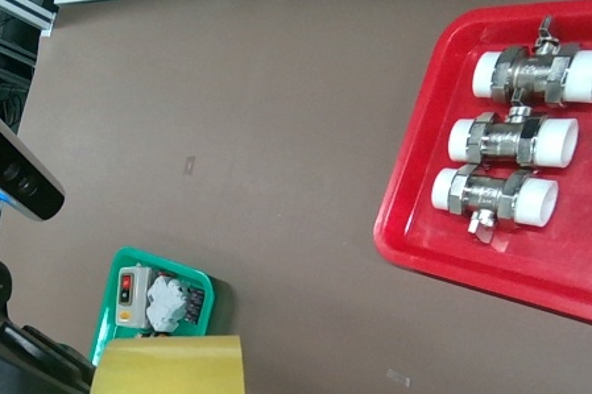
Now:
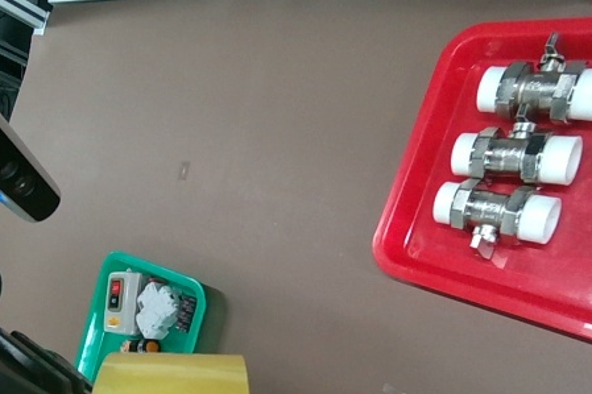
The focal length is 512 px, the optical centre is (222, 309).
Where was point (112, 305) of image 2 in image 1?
[123, 299]
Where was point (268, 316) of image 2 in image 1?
[274, 307]
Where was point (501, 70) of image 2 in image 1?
[496, 55]
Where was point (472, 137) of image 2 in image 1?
[469, 123]
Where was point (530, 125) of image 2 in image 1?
[526, 109]
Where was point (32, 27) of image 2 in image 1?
[39, 28]
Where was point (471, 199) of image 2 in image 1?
[468, 184]
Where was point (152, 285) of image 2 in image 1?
[161, 278]
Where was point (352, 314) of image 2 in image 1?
[356, 302]
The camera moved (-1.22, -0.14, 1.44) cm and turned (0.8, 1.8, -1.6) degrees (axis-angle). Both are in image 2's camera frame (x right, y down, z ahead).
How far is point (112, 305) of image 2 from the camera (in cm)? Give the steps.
Same point in image 1: (123, 299)
Lens distortion: small
With the camera's turn undone = (123, 299) rotated by (-0.8, -1.8, 1.6) degrees = (106, 303)
Parallax in x = 106 − 112 = -6 px, too small to triangulate
Depth ≈ 82.3 cm
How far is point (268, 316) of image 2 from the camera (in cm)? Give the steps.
Same point in image 1: (274, 307)
Lens distortion: small
With the camera's turn undone = (274, 307) rotated by (-0.8, -1.8, 1.6) degrees = (258, 315)
Parallax in x = 258 − 268 = -10 px
Pixels from centre = 258 − 222 = 36 px
Depth = (focal length × move right − pixels from centre × move ahead) / parallax = (512 × (-1.22) − 36 × 1.44) / (-10) = (-624.64 − 51.84) / (-10) = -676.48 / (-10) = 67.6 cm
